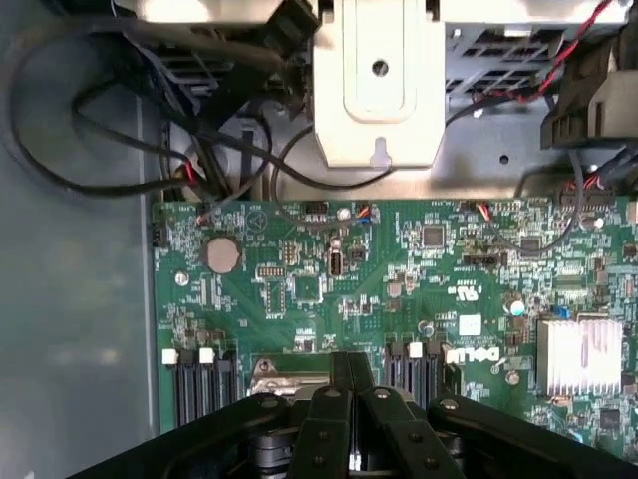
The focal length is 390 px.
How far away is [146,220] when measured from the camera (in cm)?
22.1

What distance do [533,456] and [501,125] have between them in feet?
0.689

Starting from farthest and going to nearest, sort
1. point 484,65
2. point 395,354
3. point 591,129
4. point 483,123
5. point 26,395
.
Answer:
point 483,123 → point 395,354 → point 484,65 → point 591,129 → point 26,395

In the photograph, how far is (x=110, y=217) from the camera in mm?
183

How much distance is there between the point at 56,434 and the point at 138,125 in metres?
0.152

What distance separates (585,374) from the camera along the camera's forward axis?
0.226 m

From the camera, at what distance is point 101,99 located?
0.175 meters

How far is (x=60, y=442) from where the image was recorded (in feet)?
0.473

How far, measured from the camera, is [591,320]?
0.229m

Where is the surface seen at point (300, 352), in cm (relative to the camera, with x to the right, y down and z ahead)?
(-1.1, 6.4, 23.2)

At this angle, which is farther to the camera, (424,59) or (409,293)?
(409,293)

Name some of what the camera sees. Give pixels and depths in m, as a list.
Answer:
- finned silver heatsink [578,355]: 0.224 m
- round coin battery [222,253]: 0.223 m
- green motherboard [399,288]: 0.230 m

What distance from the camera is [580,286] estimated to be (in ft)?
0.766

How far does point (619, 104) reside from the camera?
152mm

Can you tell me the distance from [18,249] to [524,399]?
266 millimetres

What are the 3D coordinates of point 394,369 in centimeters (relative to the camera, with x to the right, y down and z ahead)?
(4.5, 7.4, 23.1)

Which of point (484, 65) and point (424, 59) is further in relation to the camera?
point (484, 65)

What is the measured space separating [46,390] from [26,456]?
0.80 inches
